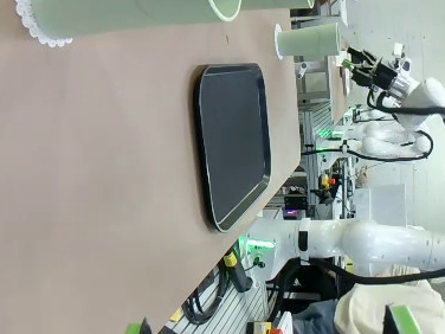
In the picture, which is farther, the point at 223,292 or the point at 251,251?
the point at 251,251

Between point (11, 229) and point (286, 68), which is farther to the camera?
point (286, 68)

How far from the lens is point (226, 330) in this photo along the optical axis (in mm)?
1081

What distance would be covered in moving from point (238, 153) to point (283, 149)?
12.83 inches

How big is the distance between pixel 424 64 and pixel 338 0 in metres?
1.527

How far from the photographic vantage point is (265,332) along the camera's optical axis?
1259 millimetres

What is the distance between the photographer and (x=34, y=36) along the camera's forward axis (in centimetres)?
31.8

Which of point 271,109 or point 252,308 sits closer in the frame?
point 271,109

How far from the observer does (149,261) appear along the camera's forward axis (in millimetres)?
491

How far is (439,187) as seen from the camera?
14.026 ft

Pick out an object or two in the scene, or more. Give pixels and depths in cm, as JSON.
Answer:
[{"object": "tray", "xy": [233, 144], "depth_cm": 71.4}]

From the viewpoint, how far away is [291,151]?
1.108m

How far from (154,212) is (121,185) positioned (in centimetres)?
7.4

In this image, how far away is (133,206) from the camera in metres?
0.462

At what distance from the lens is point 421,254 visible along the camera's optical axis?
1036 mm

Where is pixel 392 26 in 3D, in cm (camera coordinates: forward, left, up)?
(411.2, -176.6, 150.3)

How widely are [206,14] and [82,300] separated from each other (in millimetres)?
277

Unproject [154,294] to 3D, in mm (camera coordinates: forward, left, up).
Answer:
(498, 85, -152)
